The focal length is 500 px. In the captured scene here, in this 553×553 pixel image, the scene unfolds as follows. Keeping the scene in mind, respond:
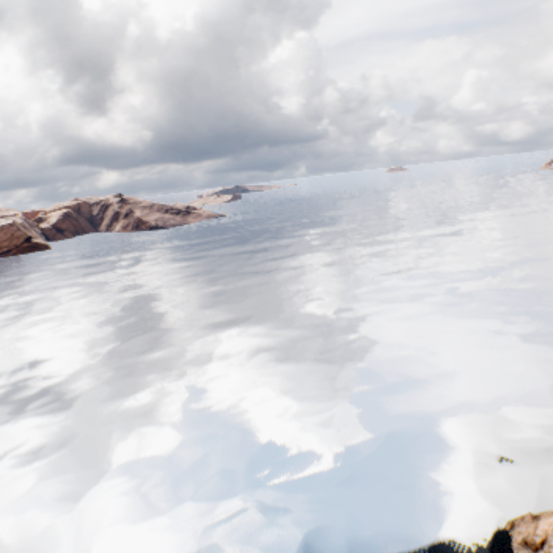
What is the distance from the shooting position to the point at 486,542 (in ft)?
54.7

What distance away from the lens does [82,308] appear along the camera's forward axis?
53.1 m

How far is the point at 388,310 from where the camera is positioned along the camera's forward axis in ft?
134

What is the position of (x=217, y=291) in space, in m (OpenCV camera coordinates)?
(-6.38, 1.48, 53.82)

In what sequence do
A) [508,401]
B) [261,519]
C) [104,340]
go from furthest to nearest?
[104,340]
[508,401]
[261,519]

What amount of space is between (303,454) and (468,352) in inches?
540

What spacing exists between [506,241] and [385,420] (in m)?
45.7

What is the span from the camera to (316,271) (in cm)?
5821

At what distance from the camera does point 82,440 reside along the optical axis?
25.5m

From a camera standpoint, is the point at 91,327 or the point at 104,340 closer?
the point at 104,340

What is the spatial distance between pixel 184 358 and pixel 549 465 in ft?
73.5

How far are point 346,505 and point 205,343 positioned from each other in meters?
20.6

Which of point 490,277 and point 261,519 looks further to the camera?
point 490,277

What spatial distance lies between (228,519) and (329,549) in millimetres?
3834

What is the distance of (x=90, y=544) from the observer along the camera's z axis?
18.3 meters

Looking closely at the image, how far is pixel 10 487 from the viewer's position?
22157 mm

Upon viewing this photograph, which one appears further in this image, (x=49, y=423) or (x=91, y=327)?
(x=91, y=327)

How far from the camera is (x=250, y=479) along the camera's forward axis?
20976mm

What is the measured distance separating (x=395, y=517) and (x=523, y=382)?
12219 mm

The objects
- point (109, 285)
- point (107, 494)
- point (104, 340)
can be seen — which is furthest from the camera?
point (109, 285)

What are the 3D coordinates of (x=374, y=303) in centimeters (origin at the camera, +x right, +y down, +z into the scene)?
(809, 217, 4276)

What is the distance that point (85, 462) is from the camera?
77.0ft

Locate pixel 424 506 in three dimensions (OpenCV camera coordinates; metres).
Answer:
(5.08, 7.87, 18.54)
